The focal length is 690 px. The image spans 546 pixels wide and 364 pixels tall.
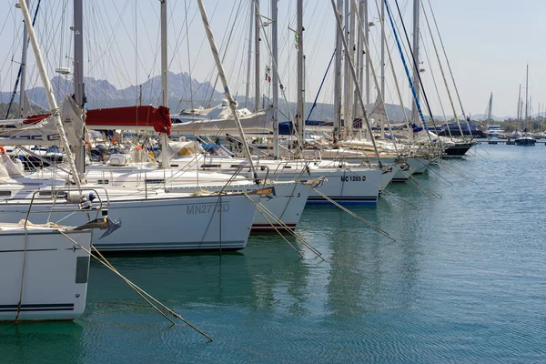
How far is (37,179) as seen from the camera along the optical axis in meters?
19.5

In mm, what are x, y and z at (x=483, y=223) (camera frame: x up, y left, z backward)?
(-1576, -8018, -26266)

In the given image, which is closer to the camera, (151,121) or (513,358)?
(513,358)

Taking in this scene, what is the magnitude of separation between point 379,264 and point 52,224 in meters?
9.40

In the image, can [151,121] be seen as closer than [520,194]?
Yes

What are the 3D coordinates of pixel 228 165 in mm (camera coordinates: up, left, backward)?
(684, 1794, -28047)

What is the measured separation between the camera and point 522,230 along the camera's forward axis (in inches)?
969

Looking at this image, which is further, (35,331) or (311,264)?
(311,264)

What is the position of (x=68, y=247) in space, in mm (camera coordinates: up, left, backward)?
(-1135, 3516, -11875)

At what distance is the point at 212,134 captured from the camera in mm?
27266

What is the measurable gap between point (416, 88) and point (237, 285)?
38.9 m

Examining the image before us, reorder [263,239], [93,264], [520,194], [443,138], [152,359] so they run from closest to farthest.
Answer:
[152,359] → [93,264] → [263,239] → [520,194] → [443,138]

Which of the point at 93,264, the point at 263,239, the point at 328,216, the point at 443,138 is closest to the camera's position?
the point at 93,264

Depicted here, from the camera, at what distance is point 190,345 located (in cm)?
1201

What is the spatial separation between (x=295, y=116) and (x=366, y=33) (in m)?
13.0

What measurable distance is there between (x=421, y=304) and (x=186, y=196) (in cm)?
650

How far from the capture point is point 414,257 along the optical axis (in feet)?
63.7

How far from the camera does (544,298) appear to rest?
1533 cm

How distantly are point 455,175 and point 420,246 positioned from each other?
1175 inches

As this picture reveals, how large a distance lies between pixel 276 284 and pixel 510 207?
59.8ft

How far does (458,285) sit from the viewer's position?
641 inches

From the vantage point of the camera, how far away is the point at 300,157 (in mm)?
30297

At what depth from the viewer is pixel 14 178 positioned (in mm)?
19375
